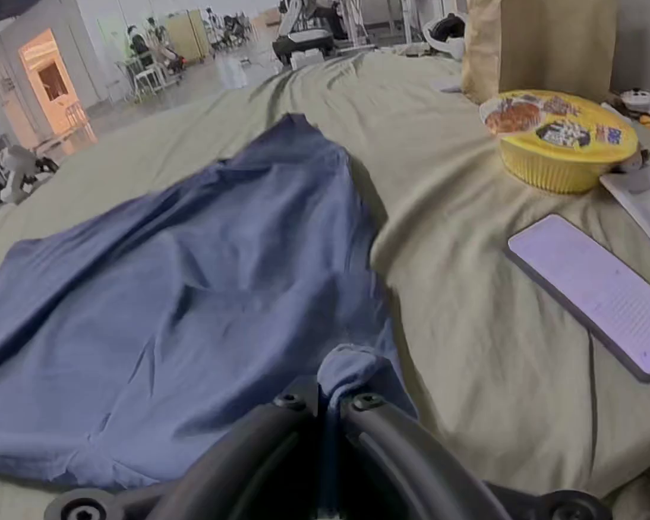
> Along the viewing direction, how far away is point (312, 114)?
about 57 centimetres
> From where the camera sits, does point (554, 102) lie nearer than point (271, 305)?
no
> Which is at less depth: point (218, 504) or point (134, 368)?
point (218, 504)
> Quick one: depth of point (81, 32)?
about 443 centimetres
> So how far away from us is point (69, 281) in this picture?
about 33 centimetres
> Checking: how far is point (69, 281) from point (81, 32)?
about 748 centimetres
